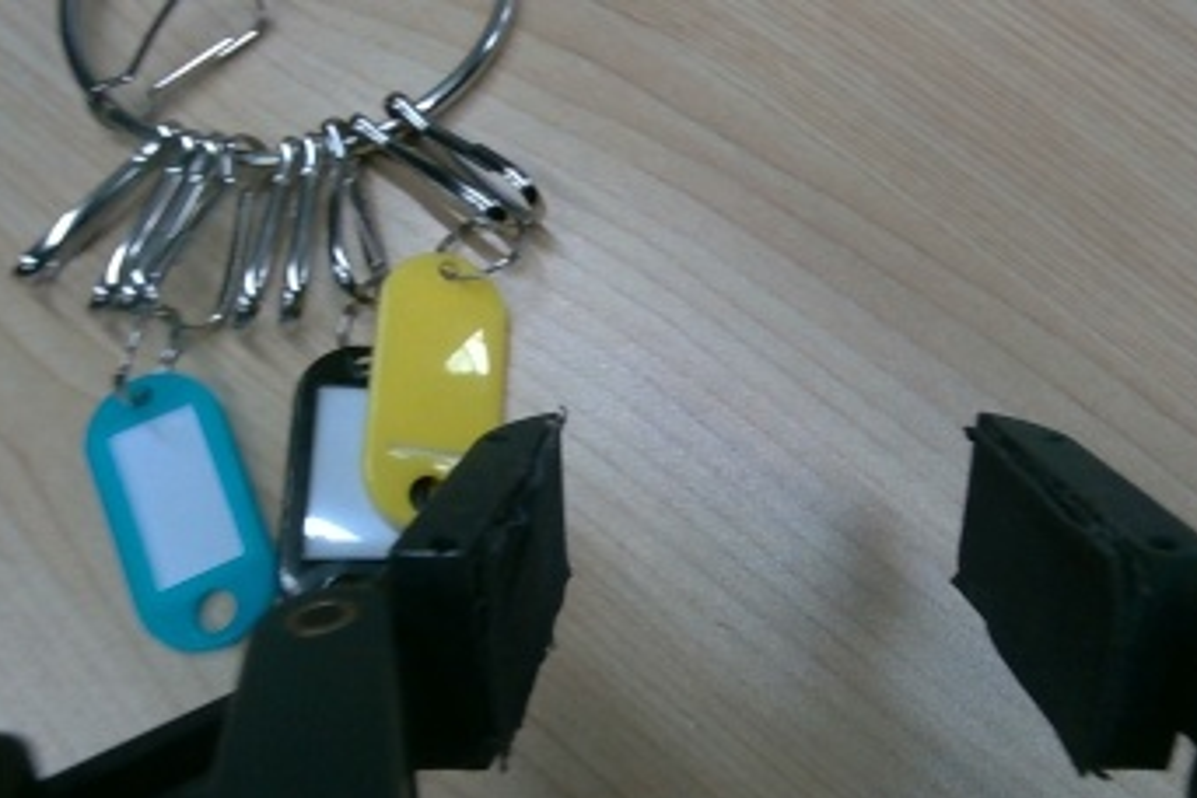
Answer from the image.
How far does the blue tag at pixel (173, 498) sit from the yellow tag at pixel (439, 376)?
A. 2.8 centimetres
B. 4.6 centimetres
B
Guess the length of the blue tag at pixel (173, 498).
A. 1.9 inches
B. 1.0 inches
A
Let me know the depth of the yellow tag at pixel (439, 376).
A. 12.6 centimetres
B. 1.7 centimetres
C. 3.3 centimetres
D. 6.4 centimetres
A
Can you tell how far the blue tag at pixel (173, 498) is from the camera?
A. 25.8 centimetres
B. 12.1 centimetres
B
